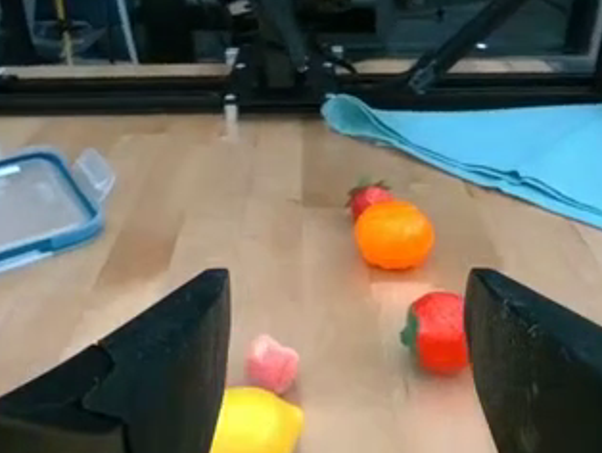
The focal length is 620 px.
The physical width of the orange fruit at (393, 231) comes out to 53 mm.
